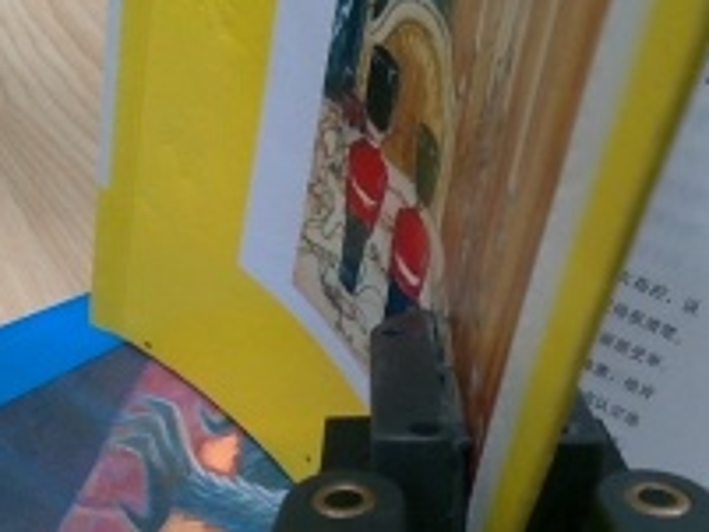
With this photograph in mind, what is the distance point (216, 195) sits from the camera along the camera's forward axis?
16.9 cm

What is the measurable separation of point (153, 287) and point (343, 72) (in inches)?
3.23

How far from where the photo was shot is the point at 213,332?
0.177 m

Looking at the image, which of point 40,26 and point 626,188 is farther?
point 40,26

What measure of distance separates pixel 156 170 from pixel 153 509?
74mm

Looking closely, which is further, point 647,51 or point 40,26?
point 40,26

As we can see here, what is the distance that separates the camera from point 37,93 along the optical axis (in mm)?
366

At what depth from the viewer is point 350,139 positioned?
5.13 inches

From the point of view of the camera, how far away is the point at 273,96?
0.149 m

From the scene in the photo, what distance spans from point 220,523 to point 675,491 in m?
0.108

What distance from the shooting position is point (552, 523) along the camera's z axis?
0.075m

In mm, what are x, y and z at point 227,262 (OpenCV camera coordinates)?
(-28, -1, 171)

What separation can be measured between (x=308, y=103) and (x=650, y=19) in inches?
3.82

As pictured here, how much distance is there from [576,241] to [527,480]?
23 mm

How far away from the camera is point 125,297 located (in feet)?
0.625

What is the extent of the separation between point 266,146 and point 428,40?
0.063 m

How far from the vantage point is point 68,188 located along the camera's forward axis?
31.3 cm

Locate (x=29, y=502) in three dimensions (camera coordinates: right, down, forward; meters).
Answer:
(-0.063, 0.046, 0.150)

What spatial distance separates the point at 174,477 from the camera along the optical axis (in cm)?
16.1

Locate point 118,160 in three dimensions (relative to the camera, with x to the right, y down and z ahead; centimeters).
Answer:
(-5.4, -2.4, 17.9)
